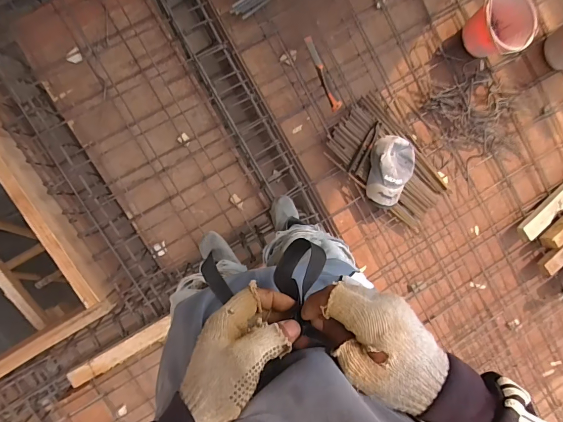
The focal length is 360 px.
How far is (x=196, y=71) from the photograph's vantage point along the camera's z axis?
1464 mm

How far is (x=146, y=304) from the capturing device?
56.26 inches

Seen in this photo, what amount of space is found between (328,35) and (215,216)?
877 millimetres

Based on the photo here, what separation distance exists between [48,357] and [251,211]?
964 mm

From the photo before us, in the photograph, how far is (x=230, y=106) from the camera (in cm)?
160.5

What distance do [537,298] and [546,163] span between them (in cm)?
64.3

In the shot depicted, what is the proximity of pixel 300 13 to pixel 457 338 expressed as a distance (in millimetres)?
1579

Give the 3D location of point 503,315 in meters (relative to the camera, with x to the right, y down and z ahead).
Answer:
(1.039, 0.488, 1.707)

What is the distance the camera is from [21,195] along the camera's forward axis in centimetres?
125.7

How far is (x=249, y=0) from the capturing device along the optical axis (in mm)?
1422

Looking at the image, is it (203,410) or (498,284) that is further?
(498,284)

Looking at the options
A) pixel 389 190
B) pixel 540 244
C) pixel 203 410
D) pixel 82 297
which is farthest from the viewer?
pixel 540 244

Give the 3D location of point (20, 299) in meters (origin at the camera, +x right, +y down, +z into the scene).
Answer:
(-1.124, 0.380, 1.570)

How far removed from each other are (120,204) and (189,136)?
1.217 ft

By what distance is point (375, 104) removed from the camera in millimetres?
1544

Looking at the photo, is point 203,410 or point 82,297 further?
point 82,297

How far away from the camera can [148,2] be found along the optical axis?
143.6cm

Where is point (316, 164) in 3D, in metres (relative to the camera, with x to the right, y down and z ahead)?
(0.146, -0.194, 1.530)

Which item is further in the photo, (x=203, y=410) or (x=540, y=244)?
(x=540, y=244)

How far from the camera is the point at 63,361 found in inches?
57.56

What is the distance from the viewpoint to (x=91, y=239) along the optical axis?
55.05 inches

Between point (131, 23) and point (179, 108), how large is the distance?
355 millimetres

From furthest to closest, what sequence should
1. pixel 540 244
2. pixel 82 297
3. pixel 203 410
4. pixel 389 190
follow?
1. pixel 540 244
2. pixel 389 190
3. pixel 82 297
4. pixel 203 410
